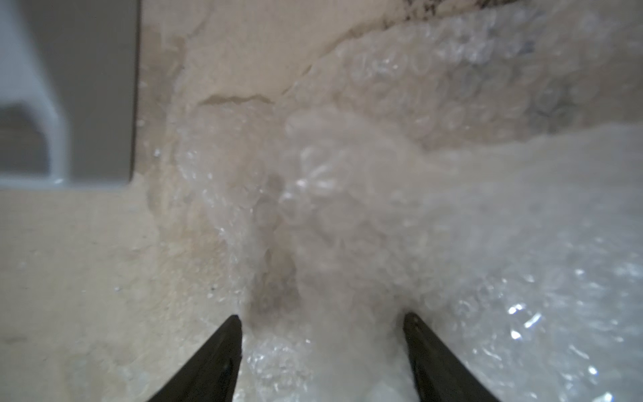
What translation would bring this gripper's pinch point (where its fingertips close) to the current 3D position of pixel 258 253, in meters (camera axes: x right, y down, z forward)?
(-0.028, -0.029, 0.005)

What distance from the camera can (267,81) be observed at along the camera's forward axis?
3.62 inches

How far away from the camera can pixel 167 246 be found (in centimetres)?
10.4

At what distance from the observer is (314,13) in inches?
3.44

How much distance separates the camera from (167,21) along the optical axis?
93 millimetres

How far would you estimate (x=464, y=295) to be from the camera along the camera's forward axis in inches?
3.61

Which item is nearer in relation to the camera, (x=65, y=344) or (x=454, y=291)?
(x=454, y=291)

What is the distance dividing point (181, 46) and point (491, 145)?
0.424 feet

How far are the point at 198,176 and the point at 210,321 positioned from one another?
0.208ft

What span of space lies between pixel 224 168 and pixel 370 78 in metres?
0.07

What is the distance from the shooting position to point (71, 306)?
11.3 cm

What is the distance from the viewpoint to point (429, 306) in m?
0.09

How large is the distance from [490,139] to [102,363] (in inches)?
8.05

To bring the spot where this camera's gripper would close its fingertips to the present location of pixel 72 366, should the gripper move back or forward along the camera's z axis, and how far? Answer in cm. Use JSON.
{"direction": "forward", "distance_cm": 2.2}

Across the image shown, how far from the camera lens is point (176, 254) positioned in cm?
10.4

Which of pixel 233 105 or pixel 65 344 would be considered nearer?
pixel 233 105

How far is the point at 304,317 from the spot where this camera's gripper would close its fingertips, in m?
0.01

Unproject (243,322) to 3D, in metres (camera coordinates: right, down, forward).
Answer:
(-0.035, 0.053, 0.105)

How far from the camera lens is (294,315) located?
0.10 meters

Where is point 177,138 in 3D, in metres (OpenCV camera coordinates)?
(-0.062, -0.025, 0.098)

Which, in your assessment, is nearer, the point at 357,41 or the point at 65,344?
the point at 357,41

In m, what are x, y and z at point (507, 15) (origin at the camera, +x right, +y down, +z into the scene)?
(0.068, -0.062, 0.081)

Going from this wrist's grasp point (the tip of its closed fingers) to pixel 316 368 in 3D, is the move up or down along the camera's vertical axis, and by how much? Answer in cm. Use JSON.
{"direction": "down", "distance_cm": 2.2}

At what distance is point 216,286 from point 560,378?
150mm
